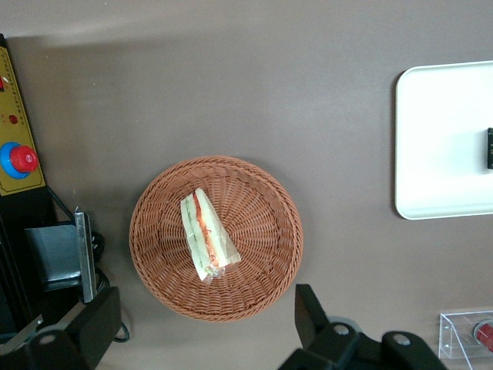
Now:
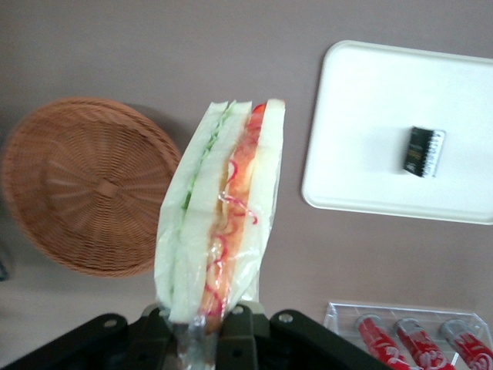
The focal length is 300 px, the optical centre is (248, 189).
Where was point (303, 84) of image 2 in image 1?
[379, 111]
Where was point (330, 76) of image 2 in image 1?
[403, 99]
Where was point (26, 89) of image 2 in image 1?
[139, 161]
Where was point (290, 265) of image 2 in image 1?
[394, 281]
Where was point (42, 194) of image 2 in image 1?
[159, 251]
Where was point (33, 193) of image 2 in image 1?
[153, 252]
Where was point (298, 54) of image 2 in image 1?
[370, 86]
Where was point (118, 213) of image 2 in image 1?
hidden
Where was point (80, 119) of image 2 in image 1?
[191, 177]
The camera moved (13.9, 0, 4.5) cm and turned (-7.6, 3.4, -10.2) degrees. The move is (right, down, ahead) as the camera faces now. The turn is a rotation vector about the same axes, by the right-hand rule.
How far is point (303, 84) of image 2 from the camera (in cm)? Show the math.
In image 1: (379, 111)
Lens distortion: small
With the camera's turn undone = (379, 111) rotated by (7.6, -3.4, 10.2) degrees = (378, 93)
Parallax in x = 378 - 303 = 75 px
Pixels from centre = 378 - 248 = 130 px
Depth = (focal length * move right - pixels from centre * move ahead) / parallax = (300 * 13.9 - 130 * 4.5) / 75 = (4170 - 585) / 75 = 3585 / 75 = 47.8 cm
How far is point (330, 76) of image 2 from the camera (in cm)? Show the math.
In image 1: (403, 99)
Lens distortion: small
With the camera's turn undone = (403, 99) rotated by (7.6, -3.4, 10.2) degrees = (404, 86)
Parallax in x = 404 - 330 = 74 px
Pixels from centre = 404 - 248 = 156 px
Depth = (focal length * move right - pixels from centre * move ahead) / parallax = (300 * 13.9 - 156 * 4.5) / 74 = (4170 - 702) / 74 = 3468 / 74 = 46.9 cm
